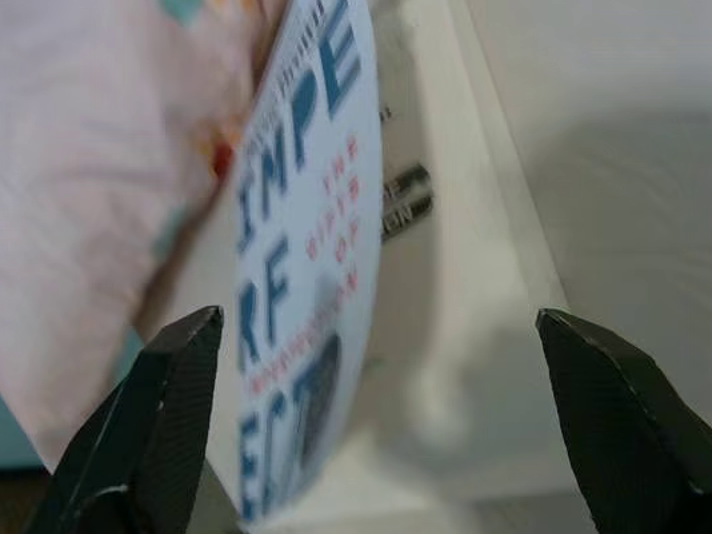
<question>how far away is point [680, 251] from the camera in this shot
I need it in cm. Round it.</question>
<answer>~14 cm</answer>
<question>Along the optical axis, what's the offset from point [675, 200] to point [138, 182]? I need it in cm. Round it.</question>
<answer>~13 cm</answer>
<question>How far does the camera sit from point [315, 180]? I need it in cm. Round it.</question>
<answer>~19 cm</answer>
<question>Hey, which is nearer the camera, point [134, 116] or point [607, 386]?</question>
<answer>point [607, 386]</answer>
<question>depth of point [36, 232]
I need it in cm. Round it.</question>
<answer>~27 cm</answer>
